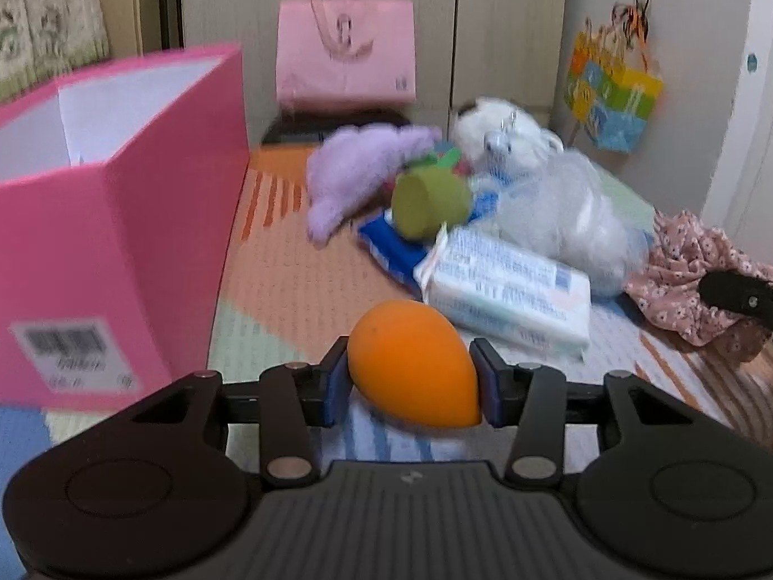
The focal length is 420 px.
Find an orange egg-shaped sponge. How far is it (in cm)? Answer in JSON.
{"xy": [408, 359], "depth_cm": 12.5}
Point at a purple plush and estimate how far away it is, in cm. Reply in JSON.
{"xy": [355, 160], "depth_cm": 26.2}
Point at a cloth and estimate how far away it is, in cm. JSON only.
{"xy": [688, 249], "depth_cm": 19.1}
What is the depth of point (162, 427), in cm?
6.3
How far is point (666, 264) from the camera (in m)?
0.20
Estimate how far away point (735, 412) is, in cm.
14.7
